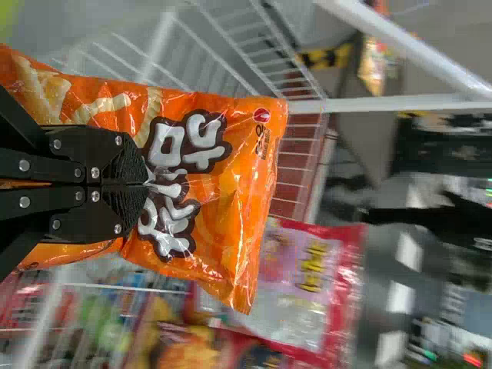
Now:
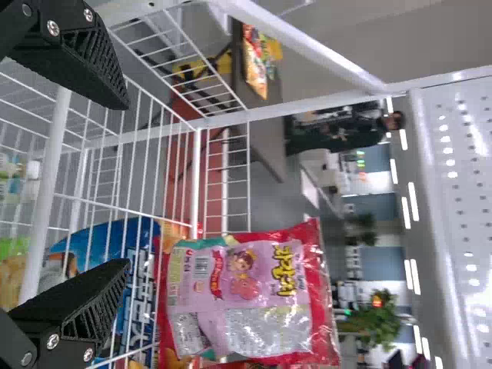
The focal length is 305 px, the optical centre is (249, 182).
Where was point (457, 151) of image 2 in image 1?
out of view
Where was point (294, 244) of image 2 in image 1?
[333, 244]
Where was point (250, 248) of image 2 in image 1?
[286, 234]
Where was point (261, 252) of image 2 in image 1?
[297, 241]
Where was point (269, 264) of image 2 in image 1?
[298, 255]
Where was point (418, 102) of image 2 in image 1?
out of view
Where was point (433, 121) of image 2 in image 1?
out of view
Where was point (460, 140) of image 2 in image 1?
out of view
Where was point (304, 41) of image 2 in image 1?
[383, 29]
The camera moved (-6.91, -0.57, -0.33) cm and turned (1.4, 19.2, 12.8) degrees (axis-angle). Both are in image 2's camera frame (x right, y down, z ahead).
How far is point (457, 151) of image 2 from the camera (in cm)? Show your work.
Same point in image 1: out of view, so can't triangulate
Depth ≈ 37.5 cm
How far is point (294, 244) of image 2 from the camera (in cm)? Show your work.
Same point in image 1: (333, 244)
Lens distortion: small
With the camera's turn undone = (333, 244) rotated by (-1.4, -19.2, -12.8) degrees = (242, 241)
Parallax in x = 242 − 294 = -52 px
Pixels from centre = 242 − 249 = -7 px
Depth = (focal length × move right − pixels from centre × move ahead) / parallax = (305 × (-6.91) − (-7) × (-0.33)) / (-52) = (-2107.55 − 2.31) / (-52) = -2109.86 / (-52) = 40.6 cm
